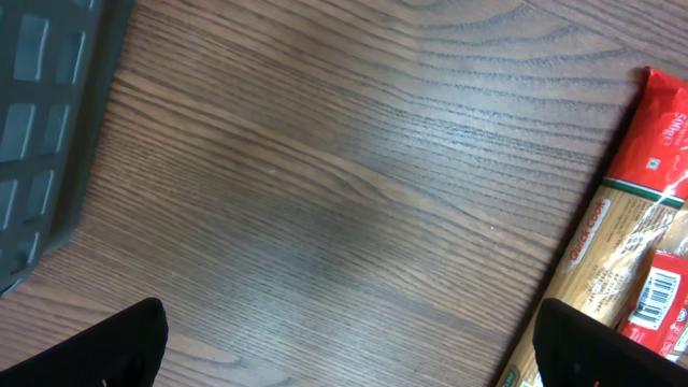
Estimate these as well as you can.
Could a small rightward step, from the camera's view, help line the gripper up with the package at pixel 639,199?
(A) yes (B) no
A
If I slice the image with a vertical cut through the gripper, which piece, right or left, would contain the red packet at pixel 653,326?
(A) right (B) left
A
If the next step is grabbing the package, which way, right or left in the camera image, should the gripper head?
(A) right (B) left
A
